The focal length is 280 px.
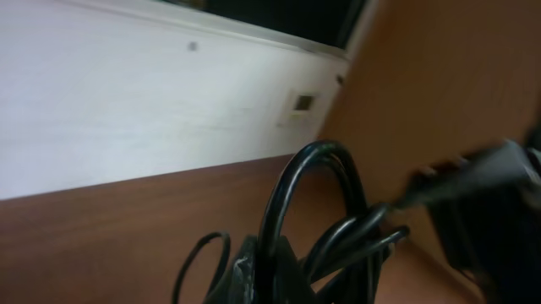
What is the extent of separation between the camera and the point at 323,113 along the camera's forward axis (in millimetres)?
1005

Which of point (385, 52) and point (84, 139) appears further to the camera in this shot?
point (385, 52)

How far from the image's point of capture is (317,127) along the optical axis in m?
1.035

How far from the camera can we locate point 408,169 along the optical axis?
831 millimetres

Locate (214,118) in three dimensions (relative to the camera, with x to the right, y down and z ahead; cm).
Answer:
(-14.5, -8.7, 70.3)

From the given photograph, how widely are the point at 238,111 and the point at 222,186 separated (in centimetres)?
20.8

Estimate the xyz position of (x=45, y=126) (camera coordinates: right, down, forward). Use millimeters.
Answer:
(-394, -46, 474)

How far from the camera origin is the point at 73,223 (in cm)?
50.9

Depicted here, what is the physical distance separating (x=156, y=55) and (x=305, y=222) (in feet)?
1.749

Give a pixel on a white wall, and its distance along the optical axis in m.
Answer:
(127, 100), 0.538 m

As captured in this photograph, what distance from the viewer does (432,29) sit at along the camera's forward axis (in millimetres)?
757

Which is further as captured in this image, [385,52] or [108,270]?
[385,52]

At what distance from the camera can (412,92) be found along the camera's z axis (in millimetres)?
808

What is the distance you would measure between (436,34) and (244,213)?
713 mm

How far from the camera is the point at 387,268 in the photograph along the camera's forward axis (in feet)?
2.288

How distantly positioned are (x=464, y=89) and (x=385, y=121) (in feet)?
0.741

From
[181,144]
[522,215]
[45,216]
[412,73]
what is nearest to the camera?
[522,215]

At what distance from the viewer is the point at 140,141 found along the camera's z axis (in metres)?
0.609

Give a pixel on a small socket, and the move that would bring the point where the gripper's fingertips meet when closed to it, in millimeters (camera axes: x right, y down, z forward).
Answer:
(302,103), offset (102, -192, 793)
